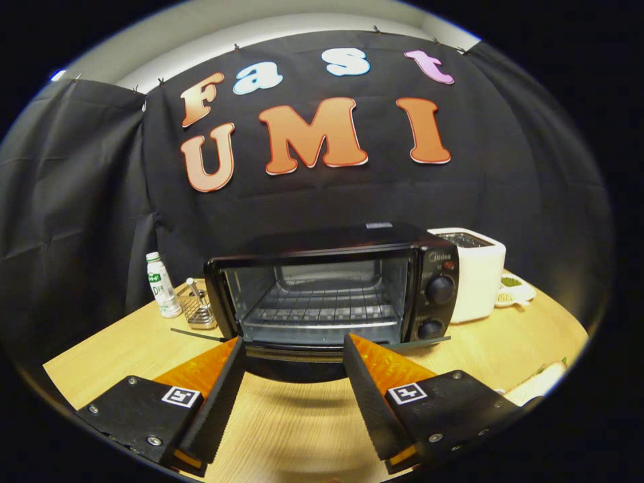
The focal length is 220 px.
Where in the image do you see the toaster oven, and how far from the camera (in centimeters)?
(326,284), 46.1 centimeters

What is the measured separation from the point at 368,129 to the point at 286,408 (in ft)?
2.631

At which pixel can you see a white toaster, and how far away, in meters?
(476,272), 0.287 meters

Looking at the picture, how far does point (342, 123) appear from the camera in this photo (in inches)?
24.59

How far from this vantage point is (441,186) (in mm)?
633

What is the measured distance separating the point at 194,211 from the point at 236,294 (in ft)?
2.185

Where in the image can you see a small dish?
[510,290]

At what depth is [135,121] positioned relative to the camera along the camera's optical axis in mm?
638

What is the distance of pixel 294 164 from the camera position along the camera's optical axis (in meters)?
0.679

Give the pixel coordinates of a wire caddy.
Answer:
(196, 306)

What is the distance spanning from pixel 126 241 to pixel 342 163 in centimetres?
94.3

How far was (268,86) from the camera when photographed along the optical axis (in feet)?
2.016

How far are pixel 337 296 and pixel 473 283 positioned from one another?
25.7 centimetres

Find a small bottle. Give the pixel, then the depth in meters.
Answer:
(162, 284), 0.381 meters

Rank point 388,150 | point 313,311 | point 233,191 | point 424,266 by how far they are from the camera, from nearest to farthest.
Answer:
point 424,266 < point 313,311 < point 388,150 < point 233,191

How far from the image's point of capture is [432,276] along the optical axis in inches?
8.57

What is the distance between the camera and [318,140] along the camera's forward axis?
64.8 centimetres

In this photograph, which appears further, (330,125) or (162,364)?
(330,125)

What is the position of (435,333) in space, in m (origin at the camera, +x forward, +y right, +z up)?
(0.226, 0.146, -0.127)

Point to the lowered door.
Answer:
(295, 358)

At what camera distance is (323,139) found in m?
0.646

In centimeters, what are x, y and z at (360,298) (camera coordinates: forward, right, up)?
(39.8, 7.5, -12.1)

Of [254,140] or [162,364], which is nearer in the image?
[162,364]
